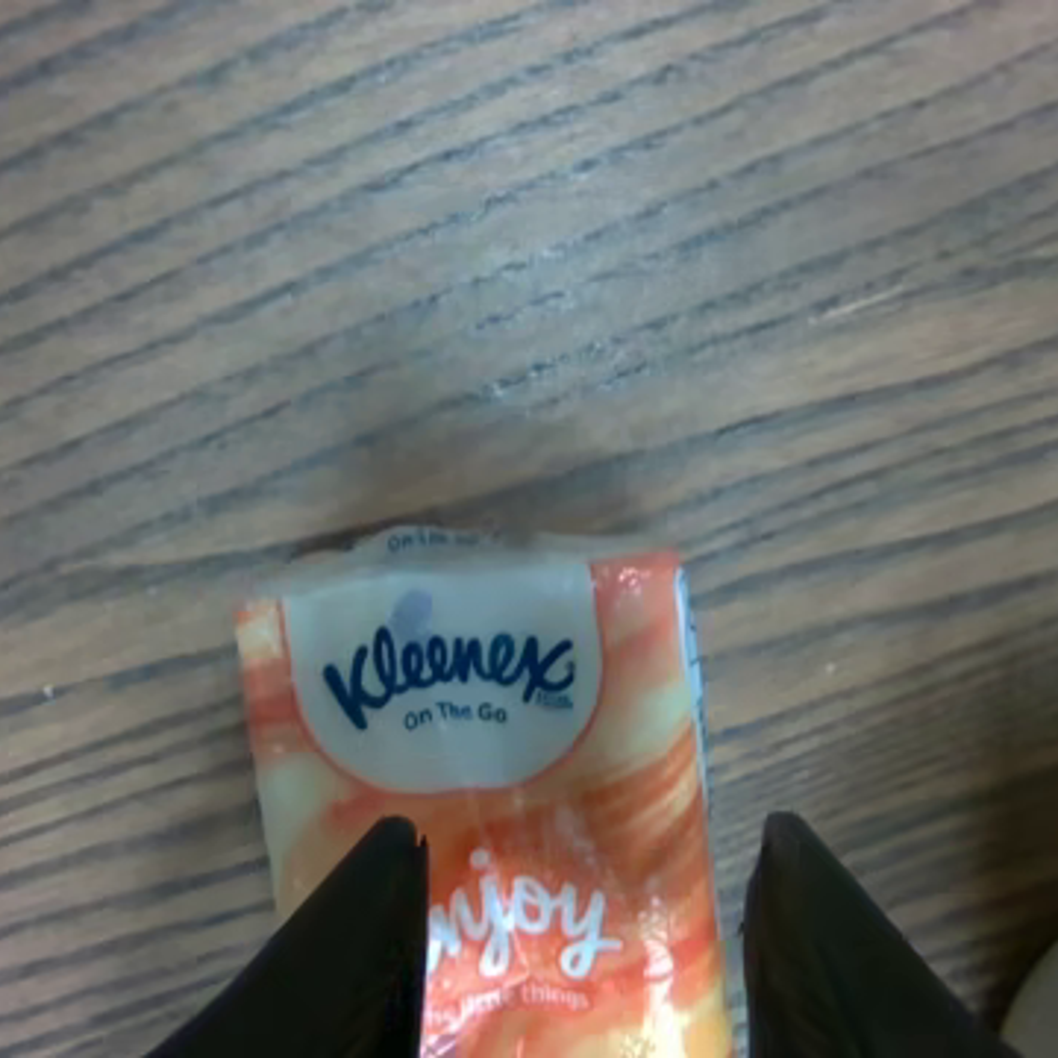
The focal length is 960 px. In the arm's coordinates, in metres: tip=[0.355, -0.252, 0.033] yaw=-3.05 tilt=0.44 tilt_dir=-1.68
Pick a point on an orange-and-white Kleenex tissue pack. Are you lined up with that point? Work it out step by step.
Orange-and-white Kleenex tissue pack: pixel (465, 659)
Spot straight below the gripper: (556, 830)
Offset right in the image ≈ -0.010 m
Offset up in the image ≈ 0.019 m
Image right, in the arm's axes = (cos(yaw), sin(yaw)) = (cos(-3.05), sin(-3.05)) = (-0.996, -0.091)
Image up, in the arm's axes = (-sin(yaw), cos(yaw)) = (0.091, -0.996)
Move = offset right × image right + offset up × image up = -0.010 × (-0.996, -0.091) + 0.019 × (0.091, -0.996) = (0.012, -0.018) m
Goal = tip + move = (0.355, -0.252) + (0.012, -0.018) = (0.367, -0.270) m
Distance to move = √(0.012² + (-0.018)²) = 0.022 m
Lined up (within 0.02 m)? 0.022 ≥ 0.02, so no
